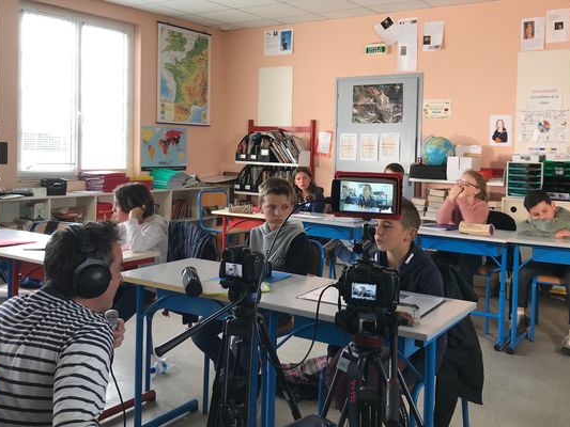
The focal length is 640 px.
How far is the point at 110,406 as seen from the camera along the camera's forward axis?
10.1ft

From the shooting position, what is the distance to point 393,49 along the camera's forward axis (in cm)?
662

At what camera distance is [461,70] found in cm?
624

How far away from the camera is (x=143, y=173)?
7007mm

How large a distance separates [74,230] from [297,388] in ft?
6.56

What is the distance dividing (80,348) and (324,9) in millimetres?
5797

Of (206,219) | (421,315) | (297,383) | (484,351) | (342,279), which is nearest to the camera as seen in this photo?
(342,279)

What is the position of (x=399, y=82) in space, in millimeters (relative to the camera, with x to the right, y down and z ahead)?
(1181, -1352, 6579)

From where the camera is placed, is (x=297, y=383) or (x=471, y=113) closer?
(x=297, y=383)

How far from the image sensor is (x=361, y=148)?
22.7 ft

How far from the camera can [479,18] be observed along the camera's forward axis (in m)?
6.09

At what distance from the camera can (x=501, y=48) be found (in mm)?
6009

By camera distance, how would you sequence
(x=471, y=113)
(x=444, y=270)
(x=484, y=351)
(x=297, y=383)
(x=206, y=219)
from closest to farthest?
(x=444, y=270) → (x=297, y=383) → (x=484, y=351) → (x=471, y=113) → (x=206, y=219)

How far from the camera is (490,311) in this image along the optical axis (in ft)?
16.7

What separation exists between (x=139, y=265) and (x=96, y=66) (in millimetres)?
3670

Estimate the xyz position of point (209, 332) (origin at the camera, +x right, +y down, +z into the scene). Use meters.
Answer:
(-0.35, 0.55, 2.97)

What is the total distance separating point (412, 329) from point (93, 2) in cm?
548

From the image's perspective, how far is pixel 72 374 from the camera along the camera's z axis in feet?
4.08

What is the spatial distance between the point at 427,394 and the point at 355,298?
0.70m

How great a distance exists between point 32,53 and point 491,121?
4353 mm

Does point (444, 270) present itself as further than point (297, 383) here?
No

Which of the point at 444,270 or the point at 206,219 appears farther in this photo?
the point at 206,219

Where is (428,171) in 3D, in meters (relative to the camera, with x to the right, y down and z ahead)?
(1.37, -0.40, 6.08)
